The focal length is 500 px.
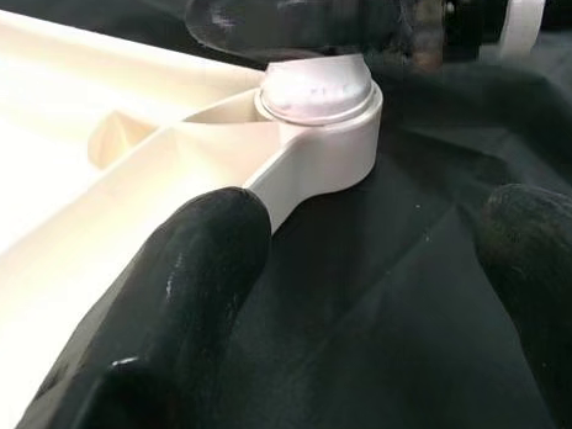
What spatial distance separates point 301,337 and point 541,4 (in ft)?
0.43

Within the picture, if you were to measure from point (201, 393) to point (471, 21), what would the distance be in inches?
5.38

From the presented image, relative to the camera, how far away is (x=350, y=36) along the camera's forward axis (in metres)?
0.15

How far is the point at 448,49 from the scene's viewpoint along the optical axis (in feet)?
0.52

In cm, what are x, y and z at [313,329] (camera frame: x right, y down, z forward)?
(1.0, 4.0, 17.7)

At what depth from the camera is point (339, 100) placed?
191mm

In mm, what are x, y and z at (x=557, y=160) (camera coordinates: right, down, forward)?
(133, -26, 233)

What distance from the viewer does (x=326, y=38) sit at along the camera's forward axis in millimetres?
148

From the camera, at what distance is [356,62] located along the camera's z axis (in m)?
0.19

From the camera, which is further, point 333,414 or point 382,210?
point 382,210

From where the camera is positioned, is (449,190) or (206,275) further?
(449,190)

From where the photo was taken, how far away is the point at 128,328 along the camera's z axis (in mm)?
62

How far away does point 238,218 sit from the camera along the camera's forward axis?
0.290ft

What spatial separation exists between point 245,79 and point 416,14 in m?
0.09

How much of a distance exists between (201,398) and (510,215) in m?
0.06

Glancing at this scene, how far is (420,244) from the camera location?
0.20 meters

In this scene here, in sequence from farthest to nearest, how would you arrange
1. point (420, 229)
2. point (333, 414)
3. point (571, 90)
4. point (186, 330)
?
point (571, 90) > point (420, 229) > point (333, 414) > point (186, 330)

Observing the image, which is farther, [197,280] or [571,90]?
[571,90]

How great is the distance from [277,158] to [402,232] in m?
0.06

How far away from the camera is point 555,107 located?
26.7cm

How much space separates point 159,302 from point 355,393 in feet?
0.35

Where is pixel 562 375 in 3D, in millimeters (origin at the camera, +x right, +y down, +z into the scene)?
(39, 23, 69)

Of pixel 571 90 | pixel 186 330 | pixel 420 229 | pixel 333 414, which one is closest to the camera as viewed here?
pixel 186 330
